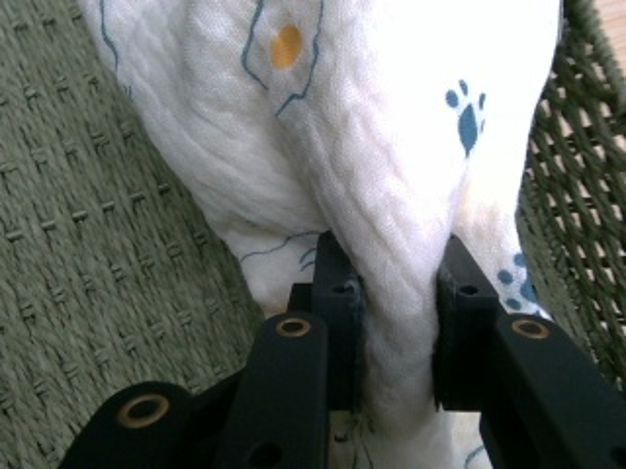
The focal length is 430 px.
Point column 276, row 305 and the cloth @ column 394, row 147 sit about 5.7 centimetres from each other.
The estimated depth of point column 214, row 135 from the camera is 9.4 centimetres.
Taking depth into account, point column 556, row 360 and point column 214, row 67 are 8.2 centimetres apart.
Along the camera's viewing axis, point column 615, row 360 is 19.6 centimetres out.
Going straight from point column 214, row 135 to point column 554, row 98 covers 15.0 centimetres.
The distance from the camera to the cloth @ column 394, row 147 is 7.5 centimetres.
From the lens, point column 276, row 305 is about 11.3 centimetres away.
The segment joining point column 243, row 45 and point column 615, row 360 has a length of 22.1 centimetres.
